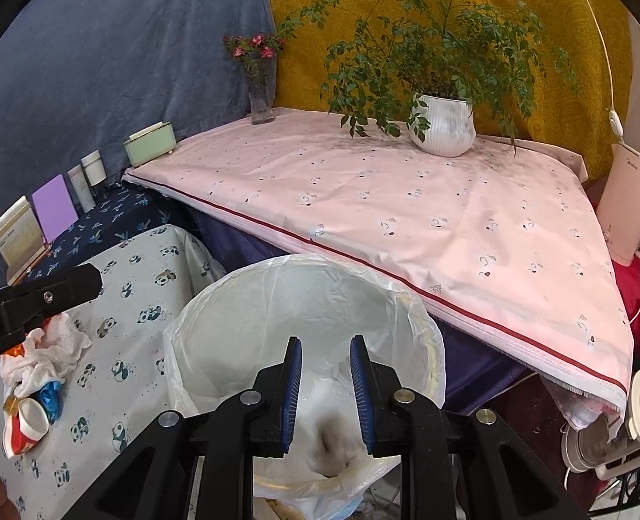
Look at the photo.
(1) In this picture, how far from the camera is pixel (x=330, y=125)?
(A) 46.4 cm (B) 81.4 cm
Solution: (B) 81.4 cm
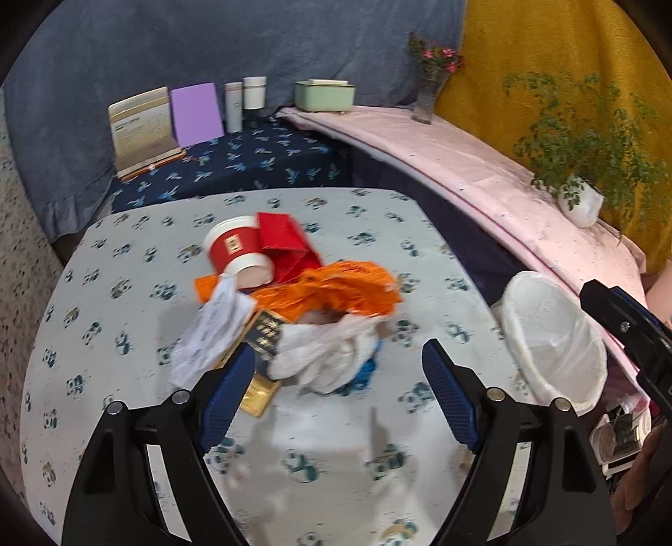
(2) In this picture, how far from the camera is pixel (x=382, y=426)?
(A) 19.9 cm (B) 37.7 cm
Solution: (A) 19.9 cm
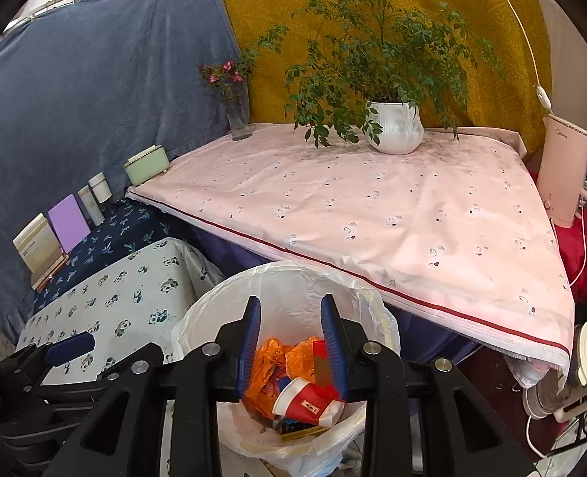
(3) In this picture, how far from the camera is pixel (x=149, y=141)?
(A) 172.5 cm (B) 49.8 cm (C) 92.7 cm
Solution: (C) 92.7 cm
